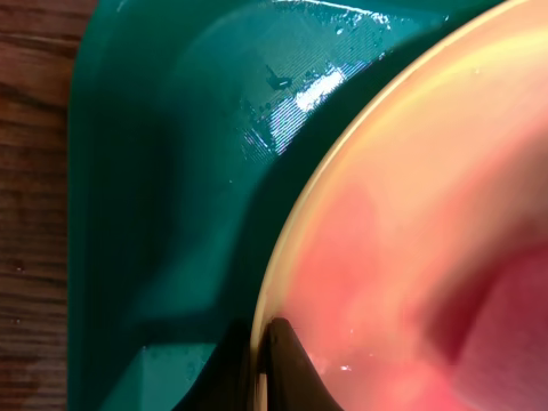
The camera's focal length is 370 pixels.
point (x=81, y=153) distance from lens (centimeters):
8.6
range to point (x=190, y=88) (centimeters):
8.5
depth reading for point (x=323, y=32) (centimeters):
8.7
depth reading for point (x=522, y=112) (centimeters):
10.0
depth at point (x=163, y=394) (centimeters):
10.1
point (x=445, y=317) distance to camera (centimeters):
10.8
